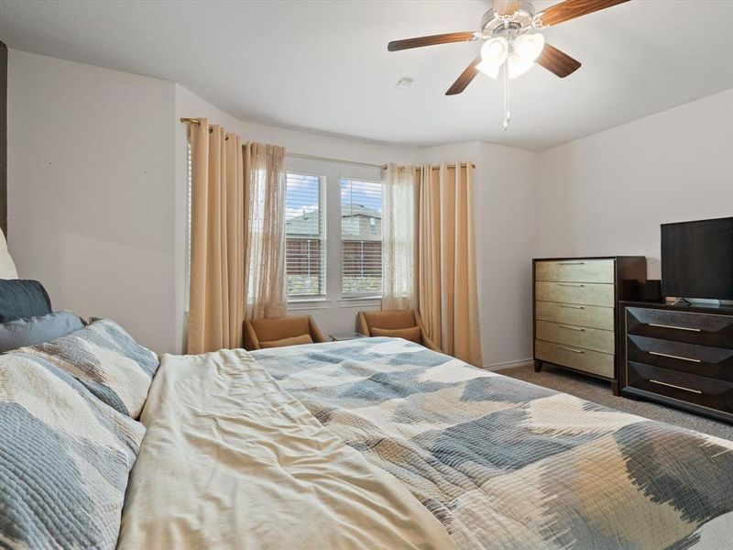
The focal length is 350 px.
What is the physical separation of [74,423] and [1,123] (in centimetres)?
244

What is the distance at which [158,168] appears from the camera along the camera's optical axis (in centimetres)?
258

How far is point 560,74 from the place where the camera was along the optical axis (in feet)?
6.59

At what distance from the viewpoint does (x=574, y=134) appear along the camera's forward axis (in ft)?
12.4

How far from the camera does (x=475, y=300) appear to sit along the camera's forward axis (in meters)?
3.89

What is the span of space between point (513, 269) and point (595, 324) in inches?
42.7

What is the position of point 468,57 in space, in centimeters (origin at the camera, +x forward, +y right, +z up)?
(233, 67, 143)

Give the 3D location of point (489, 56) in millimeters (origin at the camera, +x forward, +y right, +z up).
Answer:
(1831, 639, 1133)

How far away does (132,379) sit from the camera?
47.3 inches

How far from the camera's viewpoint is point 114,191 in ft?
8.05

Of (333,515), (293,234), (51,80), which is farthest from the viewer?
(293,234)

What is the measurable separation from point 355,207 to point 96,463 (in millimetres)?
3385

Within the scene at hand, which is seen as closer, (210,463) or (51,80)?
(210,463)

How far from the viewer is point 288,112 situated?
10.3 feet

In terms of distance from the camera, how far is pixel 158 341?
8.51ft

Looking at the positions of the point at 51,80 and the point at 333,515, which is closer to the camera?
the point at 333,515

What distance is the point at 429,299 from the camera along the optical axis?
3926 mm

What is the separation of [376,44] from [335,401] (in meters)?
2.09

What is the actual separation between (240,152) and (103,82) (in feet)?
3.41

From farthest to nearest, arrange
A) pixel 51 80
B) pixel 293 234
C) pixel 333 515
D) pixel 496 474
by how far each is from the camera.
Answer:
pixel 293 234 → pixel 51 80 → pixel 496 474 → pixel 333 515

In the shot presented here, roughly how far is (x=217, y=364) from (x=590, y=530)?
5.13 feet

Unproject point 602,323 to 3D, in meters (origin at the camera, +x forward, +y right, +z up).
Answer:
(3.33, 2.22, -0.45)

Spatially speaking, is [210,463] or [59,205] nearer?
[210,463]
